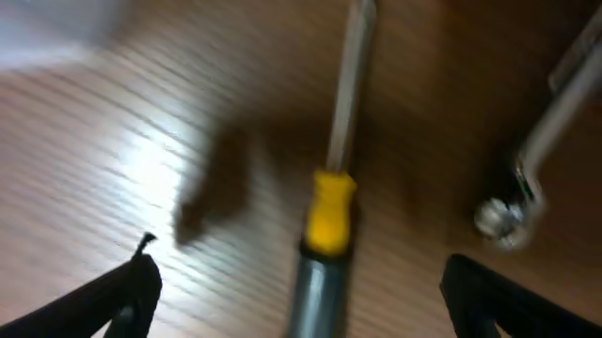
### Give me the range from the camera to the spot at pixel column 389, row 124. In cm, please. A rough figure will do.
Depth: 9 centimeters.

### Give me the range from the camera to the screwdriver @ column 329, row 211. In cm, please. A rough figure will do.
Depth: 9 centimeters.

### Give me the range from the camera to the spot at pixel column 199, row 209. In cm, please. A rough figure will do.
Depth: 10 centimeters.

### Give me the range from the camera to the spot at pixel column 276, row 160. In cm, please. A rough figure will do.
Depth: 10 centimeters.

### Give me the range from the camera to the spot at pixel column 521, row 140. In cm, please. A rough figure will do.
Depth: 9 centimeters.

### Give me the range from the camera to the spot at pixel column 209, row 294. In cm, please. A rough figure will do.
Depth: 12 centimeters.

